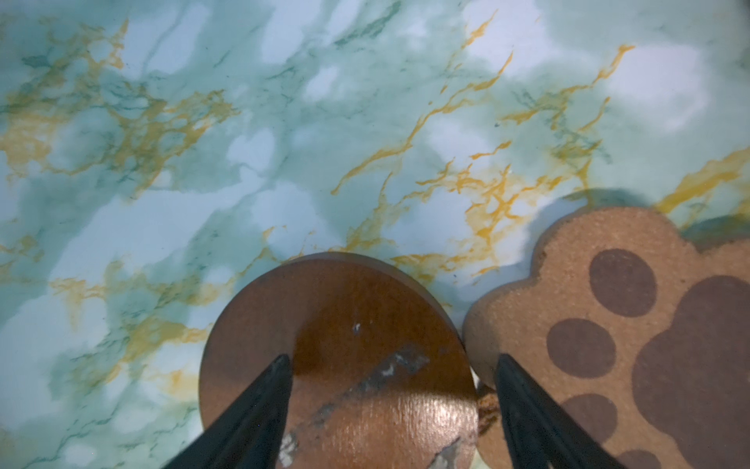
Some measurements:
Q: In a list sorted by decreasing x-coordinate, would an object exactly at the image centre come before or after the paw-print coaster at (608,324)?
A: after
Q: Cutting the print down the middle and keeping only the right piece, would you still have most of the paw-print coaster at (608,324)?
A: yes
